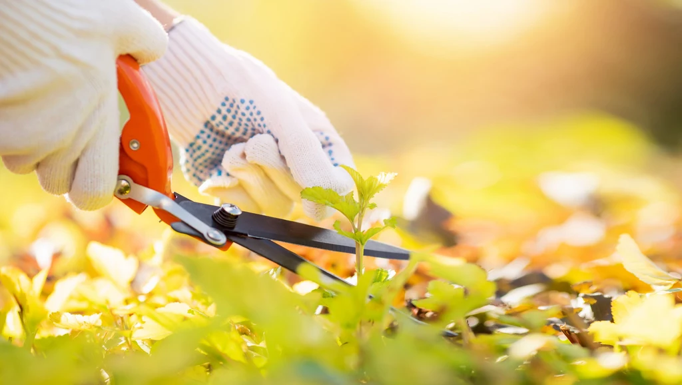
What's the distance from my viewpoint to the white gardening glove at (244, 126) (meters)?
From the lens, the white gardening glove at (244, 126) is about 0.559 meters away.
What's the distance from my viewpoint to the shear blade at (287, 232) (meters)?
From the lens, the shear blade at (287, 232) is about 0.480 meters away.
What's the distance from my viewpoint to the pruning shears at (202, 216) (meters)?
From the lens, the pruning shears at (202, 216) is about 0.487 meters away.
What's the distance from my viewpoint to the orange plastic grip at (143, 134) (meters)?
From the lens, the orange plastic grip at (143, 134) is about 0.487 meters away.
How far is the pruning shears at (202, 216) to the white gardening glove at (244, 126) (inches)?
Measured point to point, the pruning shears at (202, 216) and the white gardening glove at (244, 126) are 4.0 inches apart.
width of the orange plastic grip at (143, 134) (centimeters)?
Width-wise, the orange plastic grip at (143, 134) comes in at 3.2 centimeters.
